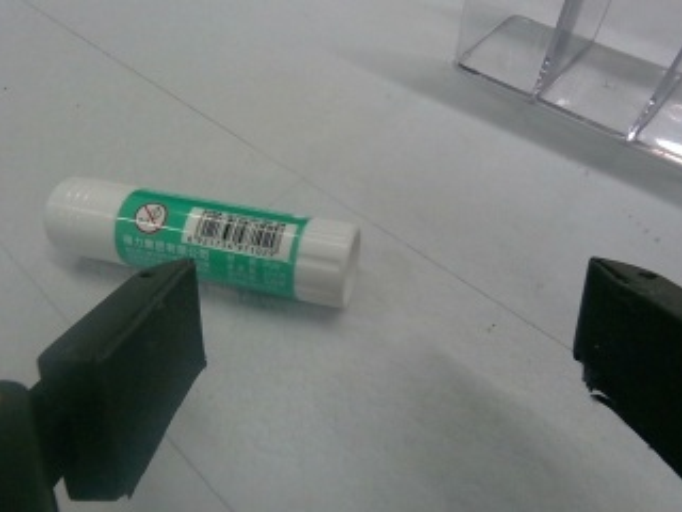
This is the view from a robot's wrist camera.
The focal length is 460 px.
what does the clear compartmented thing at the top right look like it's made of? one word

Plastic

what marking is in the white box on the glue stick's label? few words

A black barcode with digits

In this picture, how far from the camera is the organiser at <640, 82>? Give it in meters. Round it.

0.21 meters

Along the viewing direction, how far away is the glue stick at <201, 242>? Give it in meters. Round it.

0.13 meters

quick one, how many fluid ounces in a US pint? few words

16 fluid ounces

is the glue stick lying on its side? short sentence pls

Yes, it's lying on its side.

